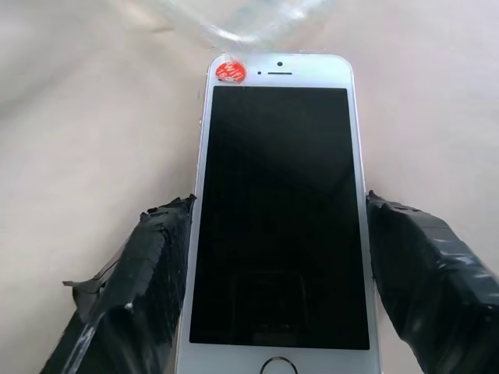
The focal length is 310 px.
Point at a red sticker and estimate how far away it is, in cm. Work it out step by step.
Location: (229, 72)
Opposite edges: (216, 72), (245, 72)
Size in the image = 245 − 216 = 29 px
Real size ≈ 1.1 cm
Distance = focal length × real size ÷ size in the image = 310 × 1.1 ÷ 29 = 11.8 cm
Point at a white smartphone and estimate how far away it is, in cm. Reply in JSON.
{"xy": [279, 301], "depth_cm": 8.7}
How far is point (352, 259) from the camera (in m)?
0.09
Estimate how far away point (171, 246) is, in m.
0.07
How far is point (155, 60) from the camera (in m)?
0.14
